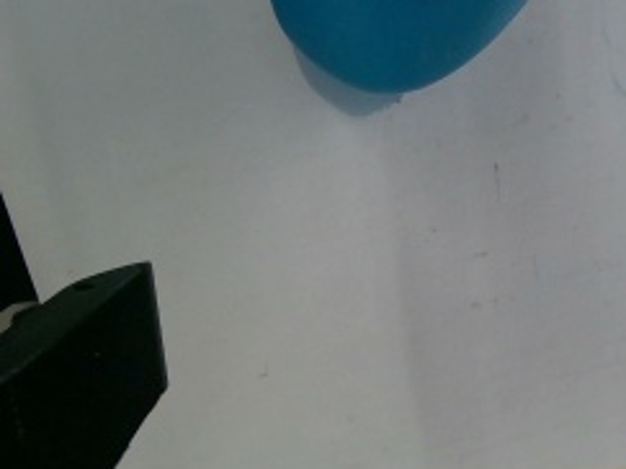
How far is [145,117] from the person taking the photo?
276 millimetres

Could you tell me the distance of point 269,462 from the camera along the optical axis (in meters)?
0.307

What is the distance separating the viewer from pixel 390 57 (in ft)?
0.365

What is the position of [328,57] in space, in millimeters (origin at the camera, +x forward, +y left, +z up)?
(117, -3, 36)

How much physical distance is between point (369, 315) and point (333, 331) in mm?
20

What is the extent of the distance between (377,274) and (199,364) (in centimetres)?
10.4

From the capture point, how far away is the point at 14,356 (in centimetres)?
6.8

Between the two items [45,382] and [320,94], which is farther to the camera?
[320,94]

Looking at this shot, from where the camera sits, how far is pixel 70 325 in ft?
0.246

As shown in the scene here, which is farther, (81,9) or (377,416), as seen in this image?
(377,416)

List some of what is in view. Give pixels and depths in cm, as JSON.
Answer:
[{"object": "bottle", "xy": [410, 1], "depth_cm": 10.1}]

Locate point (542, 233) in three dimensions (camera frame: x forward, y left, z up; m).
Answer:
(0.274, -0.117, 0.001)

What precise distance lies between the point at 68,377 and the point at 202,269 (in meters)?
0.217

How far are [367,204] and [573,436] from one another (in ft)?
0.570

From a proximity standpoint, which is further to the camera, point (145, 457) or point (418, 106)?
point (145, 457)

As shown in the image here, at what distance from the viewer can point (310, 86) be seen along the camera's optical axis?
10.56 inches

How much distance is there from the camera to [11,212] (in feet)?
0.943

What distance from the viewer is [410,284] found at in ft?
0.931
